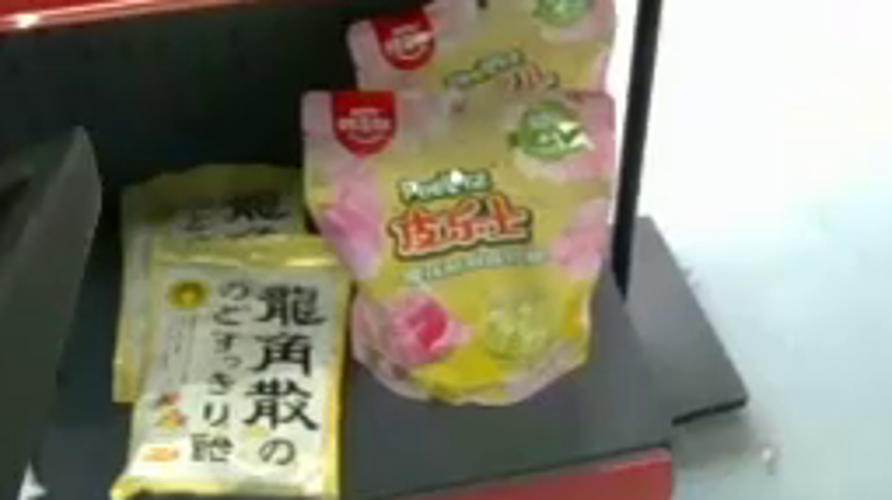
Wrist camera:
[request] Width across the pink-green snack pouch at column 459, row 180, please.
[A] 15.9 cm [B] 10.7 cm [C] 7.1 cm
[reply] [A] 15.9 cm
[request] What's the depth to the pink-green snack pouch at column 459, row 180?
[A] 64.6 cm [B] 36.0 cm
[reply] [A] 64.6 cm
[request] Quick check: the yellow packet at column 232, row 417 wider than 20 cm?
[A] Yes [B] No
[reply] [B] No
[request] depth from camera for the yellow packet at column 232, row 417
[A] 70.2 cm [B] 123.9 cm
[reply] [A] 70.2 cm
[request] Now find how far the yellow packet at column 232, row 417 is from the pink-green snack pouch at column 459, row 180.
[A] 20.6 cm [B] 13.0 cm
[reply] [A] 20.6 cm
